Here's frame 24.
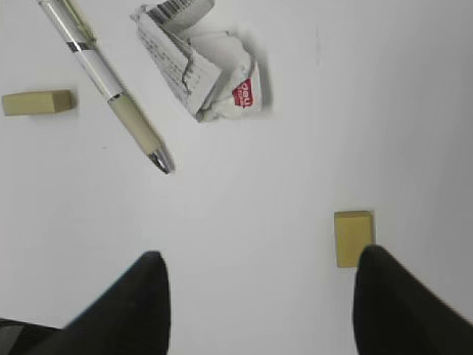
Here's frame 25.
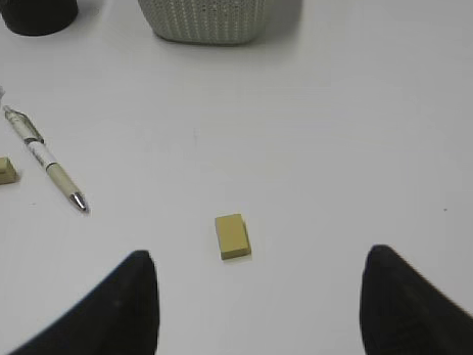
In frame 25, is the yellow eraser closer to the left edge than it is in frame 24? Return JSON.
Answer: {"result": "yes"}
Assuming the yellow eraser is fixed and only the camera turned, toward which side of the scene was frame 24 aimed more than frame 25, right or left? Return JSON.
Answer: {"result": "left"}
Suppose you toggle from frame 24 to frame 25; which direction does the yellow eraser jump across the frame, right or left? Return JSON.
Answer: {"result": "left"}
